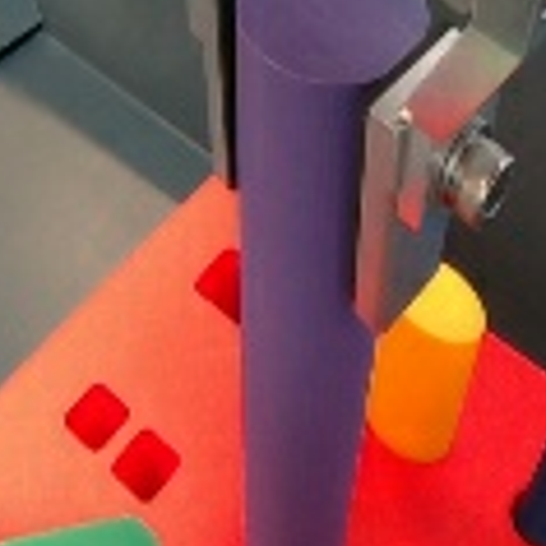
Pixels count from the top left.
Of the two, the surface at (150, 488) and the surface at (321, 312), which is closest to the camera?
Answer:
The surface at (321, 312)
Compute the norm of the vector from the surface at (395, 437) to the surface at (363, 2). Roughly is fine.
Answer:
0.15 metres
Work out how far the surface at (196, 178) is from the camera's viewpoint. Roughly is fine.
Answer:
0.40 metres
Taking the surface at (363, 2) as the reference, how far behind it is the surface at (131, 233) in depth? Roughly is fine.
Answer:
0.25 metres
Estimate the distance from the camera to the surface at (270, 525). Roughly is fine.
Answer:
0.20 metres
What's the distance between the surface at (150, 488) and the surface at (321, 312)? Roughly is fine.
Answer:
0.15 metres
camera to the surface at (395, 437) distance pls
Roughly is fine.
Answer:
0.25 metres
